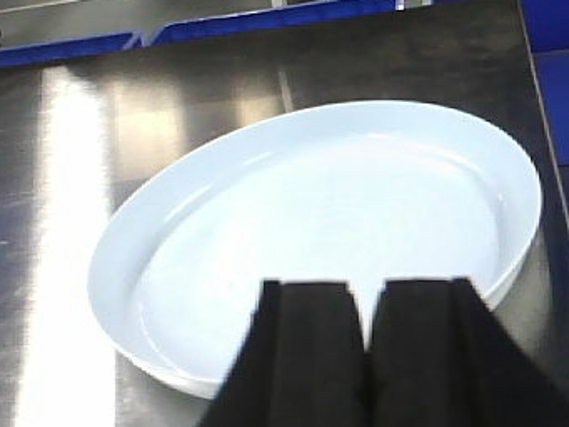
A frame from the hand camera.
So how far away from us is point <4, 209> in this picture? 17.7 inches
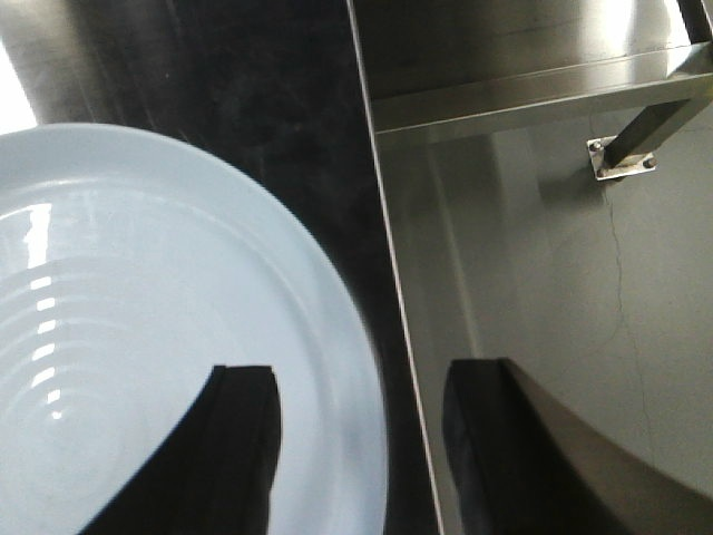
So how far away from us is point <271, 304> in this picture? 6.6 inches
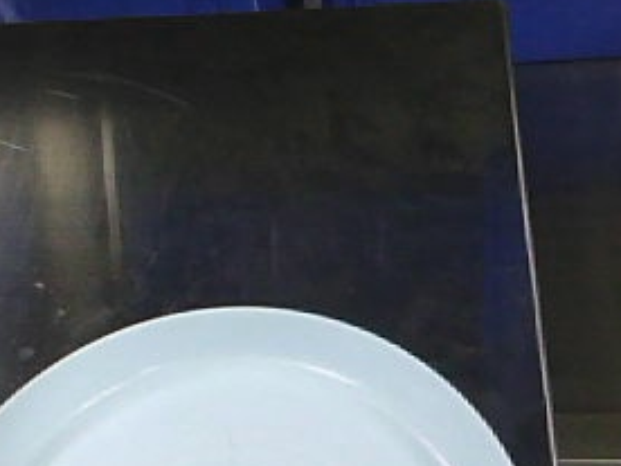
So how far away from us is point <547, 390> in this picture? 14.5 inches
